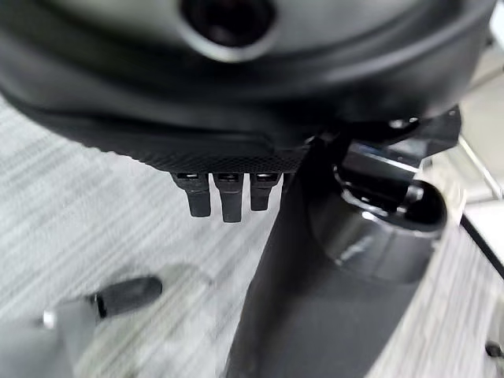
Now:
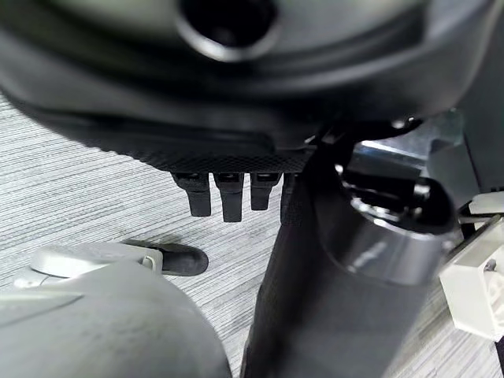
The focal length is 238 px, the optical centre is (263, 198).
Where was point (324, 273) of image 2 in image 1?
on the gripper
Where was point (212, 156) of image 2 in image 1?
on the gripper
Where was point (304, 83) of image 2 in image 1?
moved
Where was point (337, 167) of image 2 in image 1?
moved
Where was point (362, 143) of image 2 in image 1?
moved
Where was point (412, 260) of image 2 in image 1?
moved
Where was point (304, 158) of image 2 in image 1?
on the gripper
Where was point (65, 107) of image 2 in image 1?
on the gripper
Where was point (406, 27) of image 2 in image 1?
on the gripper
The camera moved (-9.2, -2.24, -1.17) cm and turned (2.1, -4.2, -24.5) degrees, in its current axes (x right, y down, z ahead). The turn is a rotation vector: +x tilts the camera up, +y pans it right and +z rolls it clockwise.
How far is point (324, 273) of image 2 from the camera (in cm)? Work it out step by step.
Same point in image 1: it moves with the camera, so can't triangulate
Estimated depth ~ 6.6 cm
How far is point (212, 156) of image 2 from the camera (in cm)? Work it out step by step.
Same point in image 1: it moves with the camera, so can't triangulate
Estimated depth ~ 8.0 cm
